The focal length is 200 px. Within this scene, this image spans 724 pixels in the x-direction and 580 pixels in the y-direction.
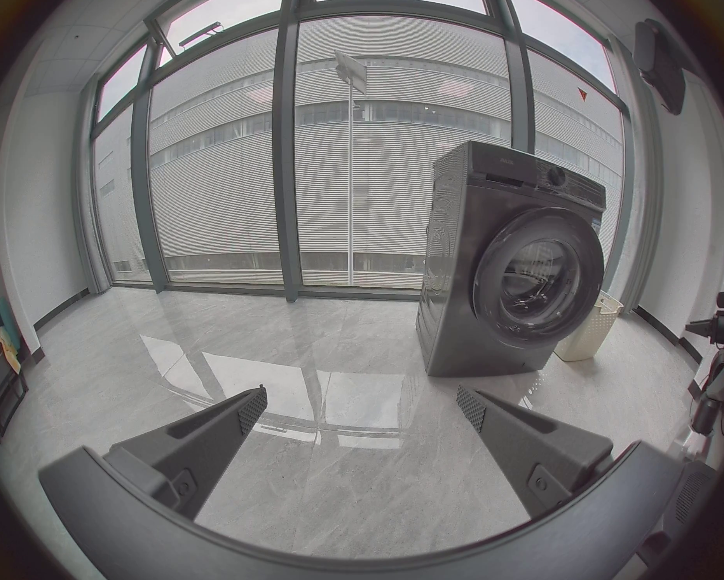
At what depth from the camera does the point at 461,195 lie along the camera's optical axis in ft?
1.637

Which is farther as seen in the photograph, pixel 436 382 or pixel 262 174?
pixel 262 174

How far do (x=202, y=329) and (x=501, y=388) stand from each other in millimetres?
1583

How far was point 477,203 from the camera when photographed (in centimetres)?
48.1

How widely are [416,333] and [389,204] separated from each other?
2.602 ft

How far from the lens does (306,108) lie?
0.965 metres

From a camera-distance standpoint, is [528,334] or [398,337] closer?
[528,334]

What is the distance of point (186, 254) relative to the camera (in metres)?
1.416

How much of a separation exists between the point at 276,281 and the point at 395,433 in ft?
4.269

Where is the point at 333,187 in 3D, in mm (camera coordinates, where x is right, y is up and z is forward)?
(-176, 642, 1184)

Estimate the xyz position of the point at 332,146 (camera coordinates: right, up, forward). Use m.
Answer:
(-0.174, 0.876, 1.071)

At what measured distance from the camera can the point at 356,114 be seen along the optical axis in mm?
976

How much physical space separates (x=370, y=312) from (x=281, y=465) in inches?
36.74

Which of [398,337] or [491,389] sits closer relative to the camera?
[491,389]

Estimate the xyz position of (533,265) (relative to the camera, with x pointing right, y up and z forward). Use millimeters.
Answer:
(579, 81, 559)

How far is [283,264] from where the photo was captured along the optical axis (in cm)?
124.8

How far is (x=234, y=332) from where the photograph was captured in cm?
102.0

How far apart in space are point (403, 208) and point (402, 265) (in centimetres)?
38.6

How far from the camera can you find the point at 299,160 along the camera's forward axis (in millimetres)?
1113

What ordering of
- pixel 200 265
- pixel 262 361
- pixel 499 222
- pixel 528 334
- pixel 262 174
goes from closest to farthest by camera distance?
pixel 499 222 < pixel 528 334 < pixel 262 361 < pixel 262 174 < pixel 200 265

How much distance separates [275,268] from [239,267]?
319 millimetres

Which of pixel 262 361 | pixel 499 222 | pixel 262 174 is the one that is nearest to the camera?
pixel 499 222

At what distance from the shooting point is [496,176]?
43.5cm
